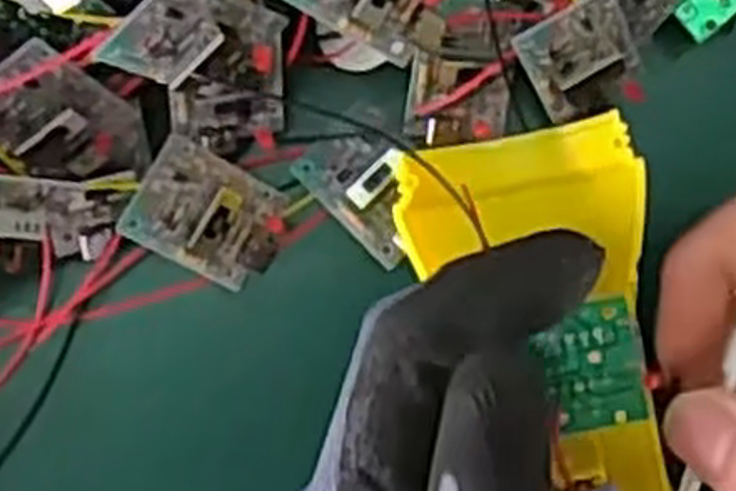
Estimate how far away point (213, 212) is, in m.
0.290
